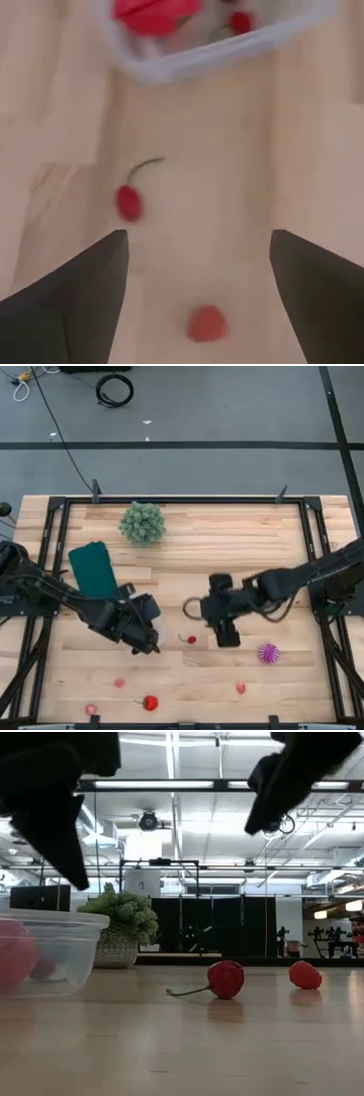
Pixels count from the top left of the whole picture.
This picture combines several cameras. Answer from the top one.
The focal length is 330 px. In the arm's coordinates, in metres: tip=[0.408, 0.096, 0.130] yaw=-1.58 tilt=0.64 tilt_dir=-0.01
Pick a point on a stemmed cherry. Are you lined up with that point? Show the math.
Stemmed cherry: pixel (129, 200)
Where the gripper would land, going straight down: (187, 261)
Gap right in the image ≈ -0.041 m
Gap up in the image ≈ 0.041 m
Image right, in the arm's axes = (cos(yaw), sin(yaw)) = (cos(-1.58), sin(-1.58)) = (-0.009, -1.000)
Image up, in the arm's axes = (-sin(yaw), cos(yaw)) = (1.000, -0.009)
Move = gap right × image right + gap up × image up = -0.041 × (-0.009, -1.000) + 0.041 × (1.000, -0.009) = (0.041, 0.041) m
New position = tip + move = (0.408, 0.096) + (0.041, 0.041) = (0.449, 0.137) m
Length of the move = √(0.041² + 0.041²) = 0.058 m
Lined up (within 0.02 m)? 0.058 ≥ 0.02, so no
